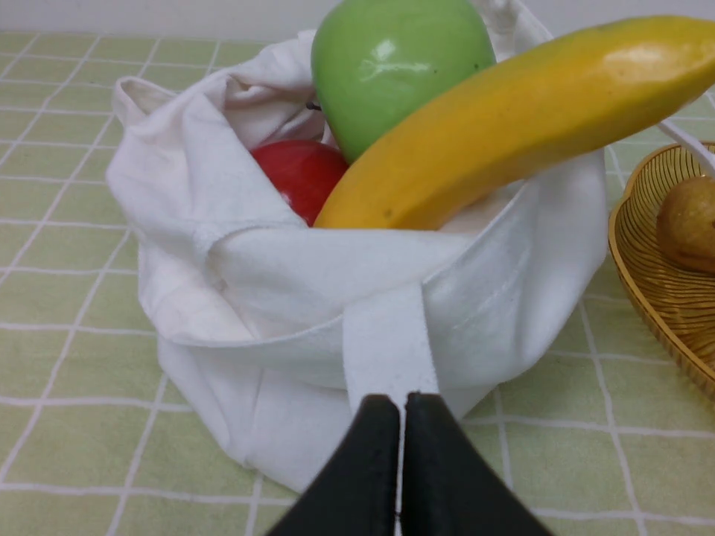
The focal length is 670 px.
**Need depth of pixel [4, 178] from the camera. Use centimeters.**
About 40.9 cm.

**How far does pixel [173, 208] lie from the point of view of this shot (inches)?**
About 8.9 in.

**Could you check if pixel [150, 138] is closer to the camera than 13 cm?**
No.

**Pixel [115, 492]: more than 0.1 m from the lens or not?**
Yes.

